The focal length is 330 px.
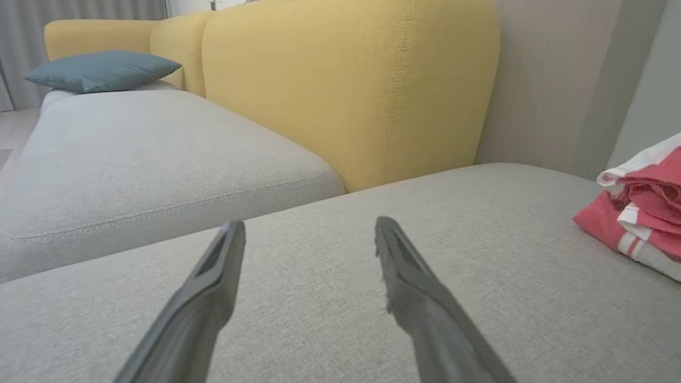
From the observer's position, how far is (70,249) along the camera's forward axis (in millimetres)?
377

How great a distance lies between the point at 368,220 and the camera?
354mm

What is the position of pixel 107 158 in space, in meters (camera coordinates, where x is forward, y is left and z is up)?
(0.522, 0.394, 0.057)

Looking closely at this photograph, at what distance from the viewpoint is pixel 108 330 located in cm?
19.6

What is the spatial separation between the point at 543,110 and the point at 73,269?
0.796 meters

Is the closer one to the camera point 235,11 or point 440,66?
point 440,66

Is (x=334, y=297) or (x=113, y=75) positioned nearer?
(x=334, y=297)

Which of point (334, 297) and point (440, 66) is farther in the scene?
point (440, 66)

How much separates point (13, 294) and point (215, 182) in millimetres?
302

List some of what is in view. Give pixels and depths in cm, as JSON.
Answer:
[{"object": "yellow backrest", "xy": [348, 77], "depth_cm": 63.6}, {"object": "blue pillow", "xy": [101, 70], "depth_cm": 124.3}]

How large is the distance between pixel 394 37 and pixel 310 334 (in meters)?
0.506

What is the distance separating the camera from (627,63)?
0.658 meters

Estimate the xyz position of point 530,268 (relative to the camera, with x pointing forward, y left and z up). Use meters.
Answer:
(0.290, -0.159, -0.065)

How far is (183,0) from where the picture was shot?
2427 mm

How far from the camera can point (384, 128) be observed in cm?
61.0

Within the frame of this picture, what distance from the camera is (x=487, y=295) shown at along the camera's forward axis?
0.253 m

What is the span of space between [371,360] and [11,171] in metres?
1.890

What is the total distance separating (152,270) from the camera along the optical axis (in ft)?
0.854
